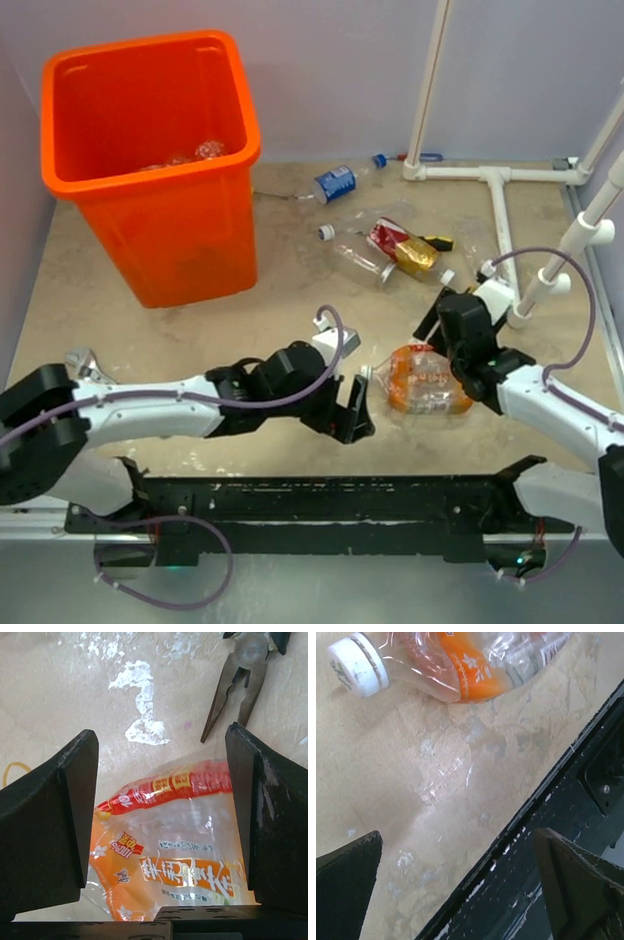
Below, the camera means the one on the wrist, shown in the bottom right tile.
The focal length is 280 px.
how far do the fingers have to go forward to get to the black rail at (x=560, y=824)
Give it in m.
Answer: 0.084 meters
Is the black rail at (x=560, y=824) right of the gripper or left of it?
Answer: Right
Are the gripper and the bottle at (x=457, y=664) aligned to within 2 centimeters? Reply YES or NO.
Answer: NO
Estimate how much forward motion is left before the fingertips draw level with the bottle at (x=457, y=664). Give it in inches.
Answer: 3.5 inches
